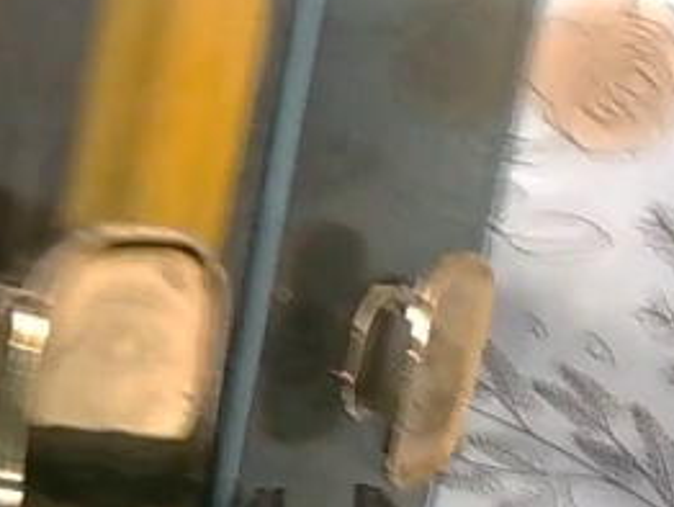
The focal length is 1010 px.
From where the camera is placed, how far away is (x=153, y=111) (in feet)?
0.432

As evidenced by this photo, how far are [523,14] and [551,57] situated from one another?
10 millimetres

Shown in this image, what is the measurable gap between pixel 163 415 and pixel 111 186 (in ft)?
0.105

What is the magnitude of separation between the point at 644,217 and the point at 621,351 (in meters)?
0.026

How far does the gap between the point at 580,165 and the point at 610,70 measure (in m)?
0.018

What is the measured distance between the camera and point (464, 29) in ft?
0.640

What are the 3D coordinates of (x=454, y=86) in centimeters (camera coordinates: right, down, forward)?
(2.2, -3.1, 19.5)

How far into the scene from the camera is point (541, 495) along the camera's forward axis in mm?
201

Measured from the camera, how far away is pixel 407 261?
192 mm

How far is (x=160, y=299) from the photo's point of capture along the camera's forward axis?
111mm

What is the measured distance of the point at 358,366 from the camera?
0.178 meters

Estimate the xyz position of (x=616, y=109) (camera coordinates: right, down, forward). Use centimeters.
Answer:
(5.3, -2.7, 19.6)

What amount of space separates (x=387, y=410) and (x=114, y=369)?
0.247ft

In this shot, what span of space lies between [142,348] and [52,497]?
19mm

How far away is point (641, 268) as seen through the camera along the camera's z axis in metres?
0.193

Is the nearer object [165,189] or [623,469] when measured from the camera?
[165,189]

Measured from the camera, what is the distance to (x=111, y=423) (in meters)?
0.109

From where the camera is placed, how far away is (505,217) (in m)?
0.206

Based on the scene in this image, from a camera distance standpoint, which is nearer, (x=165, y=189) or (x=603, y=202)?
(x=165, y=189)

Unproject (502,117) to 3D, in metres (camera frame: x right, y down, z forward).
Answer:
(0.033, -0.026, 0.204)
